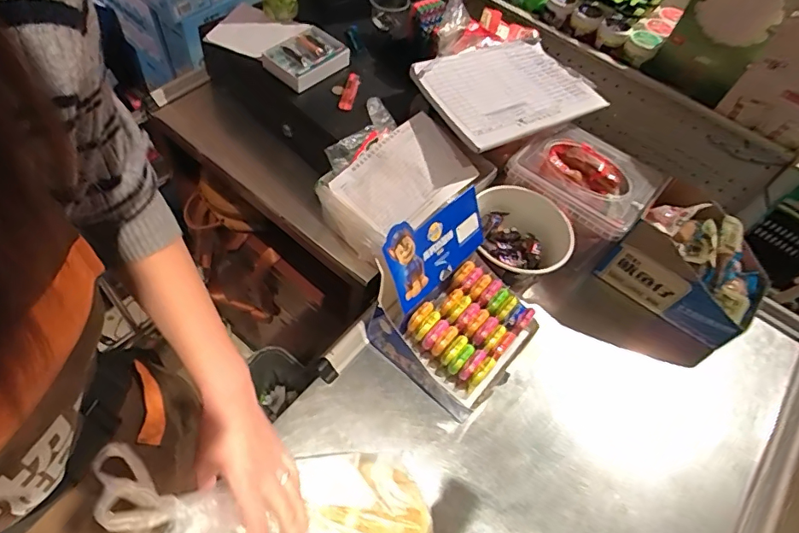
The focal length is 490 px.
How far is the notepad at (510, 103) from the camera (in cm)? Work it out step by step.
Opposite edges: (411, 68), (609, 104)
Real span ≈ 32.0 cm
Span in the image = √((609 - 411)² + (104 - 68)²) = 201 px
Distance = focal length × real span / span in the image = 490 × 32.0 / 201 = 78.0 cm
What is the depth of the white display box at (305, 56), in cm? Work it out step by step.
Opposite edges: (274, 76), (338, 40)
Real span ≈ 12.3 cm
Span in the image = √((338 - 274)² + (76 - 40)²) = 73 px
Distance = focal length × real span / span in the image = 490 × 12.3 / 73 = 82.6 cm
